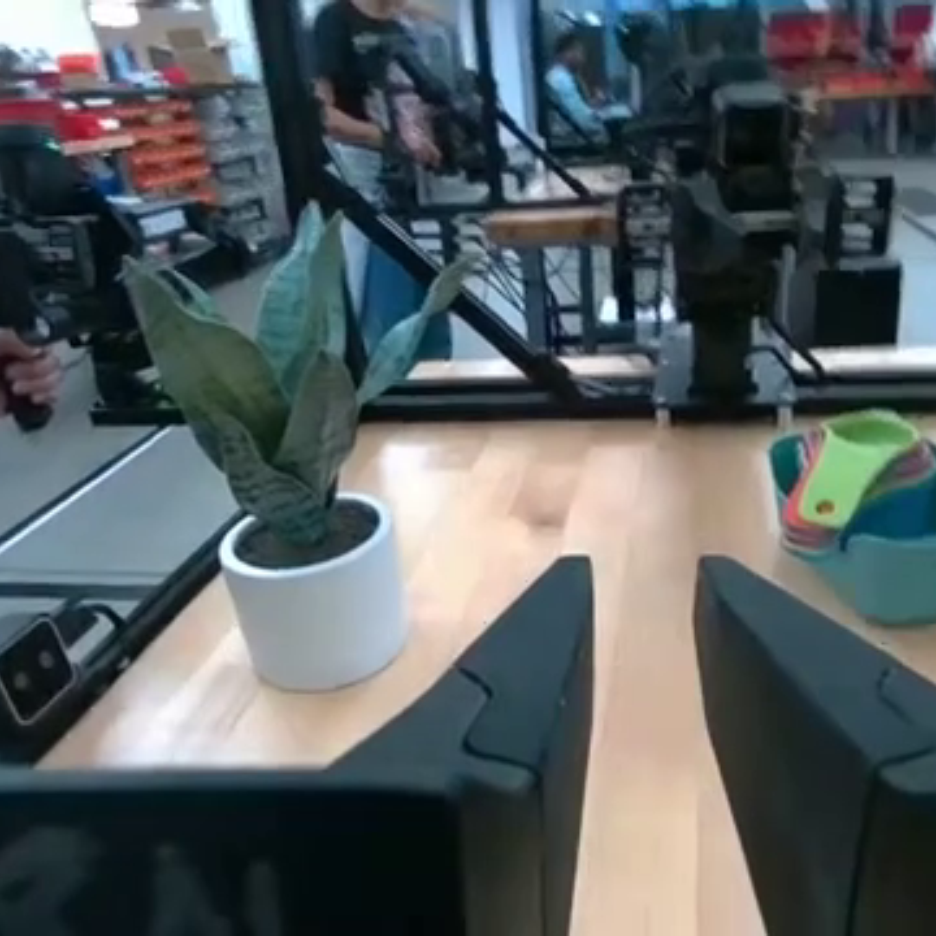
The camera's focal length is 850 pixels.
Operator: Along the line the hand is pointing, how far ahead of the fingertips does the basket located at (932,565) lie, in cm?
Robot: ~30.7 cm.
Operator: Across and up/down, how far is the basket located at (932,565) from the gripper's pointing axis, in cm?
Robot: 18.4 cm to the right, 15.0 cm down.
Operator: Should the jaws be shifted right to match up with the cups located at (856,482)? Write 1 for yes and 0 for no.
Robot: 1
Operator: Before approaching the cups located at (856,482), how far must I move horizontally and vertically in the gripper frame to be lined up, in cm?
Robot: 14.9 cm to the right, 11.4 cm down.
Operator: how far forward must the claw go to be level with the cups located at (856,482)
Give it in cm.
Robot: ~33.8 cm.
